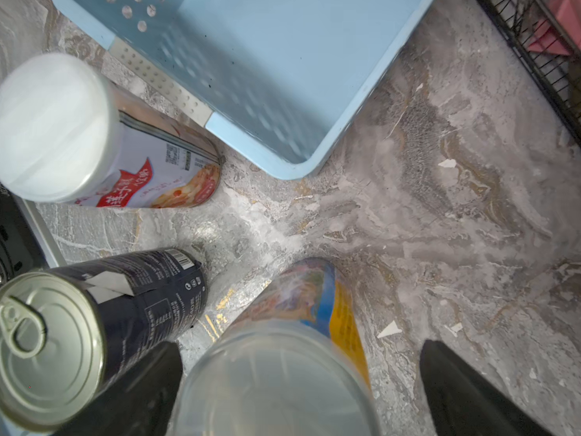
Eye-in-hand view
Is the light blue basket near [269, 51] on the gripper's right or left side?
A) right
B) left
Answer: B
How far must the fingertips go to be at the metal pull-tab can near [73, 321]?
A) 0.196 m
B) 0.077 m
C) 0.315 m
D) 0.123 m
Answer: D
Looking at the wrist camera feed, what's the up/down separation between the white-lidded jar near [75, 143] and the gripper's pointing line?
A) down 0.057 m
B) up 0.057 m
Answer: B
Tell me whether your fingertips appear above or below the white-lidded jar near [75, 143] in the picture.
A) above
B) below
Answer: B
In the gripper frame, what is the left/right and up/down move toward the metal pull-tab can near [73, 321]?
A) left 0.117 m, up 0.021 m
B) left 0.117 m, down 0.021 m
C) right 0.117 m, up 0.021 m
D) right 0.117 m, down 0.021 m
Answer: B
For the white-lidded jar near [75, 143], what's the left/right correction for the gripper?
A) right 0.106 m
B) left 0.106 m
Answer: B
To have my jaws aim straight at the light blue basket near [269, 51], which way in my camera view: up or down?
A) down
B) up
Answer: B
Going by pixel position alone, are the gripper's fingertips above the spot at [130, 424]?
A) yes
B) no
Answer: A
